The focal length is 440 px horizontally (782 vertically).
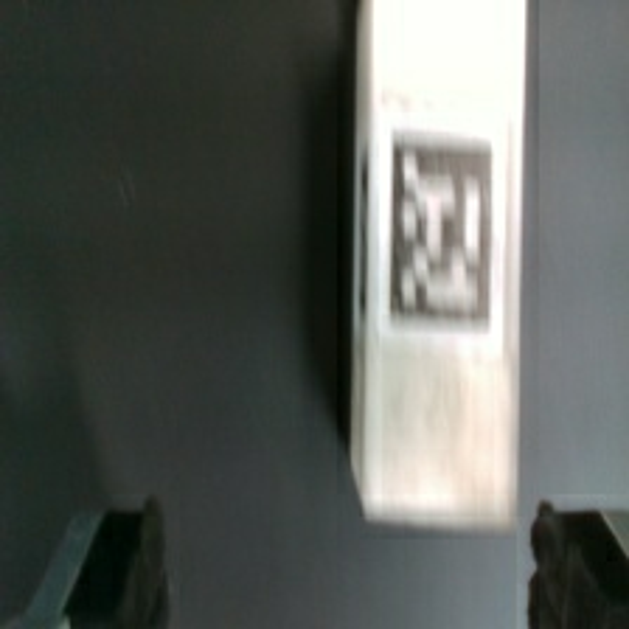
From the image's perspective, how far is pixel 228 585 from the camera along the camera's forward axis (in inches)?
4.59

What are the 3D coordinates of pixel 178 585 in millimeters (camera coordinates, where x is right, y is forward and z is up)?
(-37, 116, -41)

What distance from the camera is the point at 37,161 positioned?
11.5 centimetres

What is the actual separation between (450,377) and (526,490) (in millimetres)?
48

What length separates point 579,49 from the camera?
0.118 metres

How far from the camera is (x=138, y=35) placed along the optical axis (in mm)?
115

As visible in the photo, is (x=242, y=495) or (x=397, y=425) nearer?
(x=397, y=425)

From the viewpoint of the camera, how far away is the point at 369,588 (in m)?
0.118

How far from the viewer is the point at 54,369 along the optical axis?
115 millimetres

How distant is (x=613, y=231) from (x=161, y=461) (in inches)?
4.91

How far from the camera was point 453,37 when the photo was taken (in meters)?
0.087

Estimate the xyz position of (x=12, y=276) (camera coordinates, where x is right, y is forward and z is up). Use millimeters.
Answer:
(-79, 115, 5)

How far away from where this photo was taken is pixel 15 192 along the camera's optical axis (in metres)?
0.115

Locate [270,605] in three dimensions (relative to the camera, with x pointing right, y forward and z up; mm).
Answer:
(-13, 117, -44)

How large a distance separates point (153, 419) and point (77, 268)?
0.029m

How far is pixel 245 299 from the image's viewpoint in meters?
0.116

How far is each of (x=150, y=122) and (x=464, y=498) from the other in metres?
0.091

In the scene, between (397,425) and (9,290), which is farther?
(9,290)

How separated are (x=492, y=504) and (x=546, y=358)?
0.044 metres
